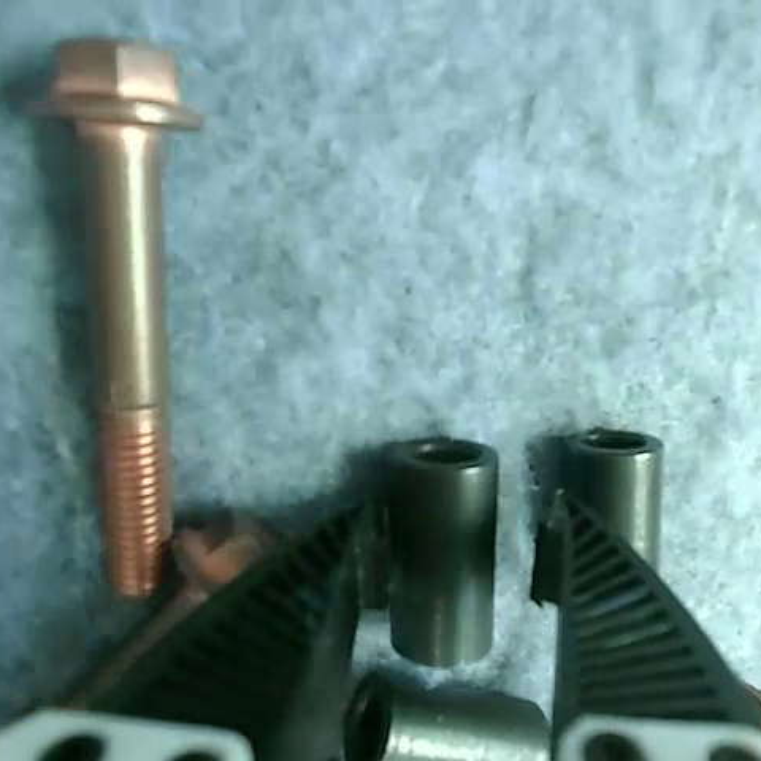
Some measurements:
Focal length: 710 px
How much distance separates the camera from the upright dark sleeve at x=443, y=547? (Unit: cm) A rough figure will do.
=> approximately 11 centimeters
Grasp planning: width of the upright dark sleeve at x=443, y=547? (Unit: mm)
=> approximately 17 millimeters
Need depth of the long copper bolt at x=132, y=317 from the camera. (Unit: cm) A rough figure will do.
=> approximately 9 centimeters
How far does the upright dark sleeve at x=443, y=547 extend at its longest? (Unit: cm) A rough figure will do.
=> approximately 4 centimeters
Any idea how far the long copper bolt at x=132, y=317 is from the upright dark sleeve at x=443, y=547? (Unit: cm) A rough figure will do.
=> approximately 6 centimeters
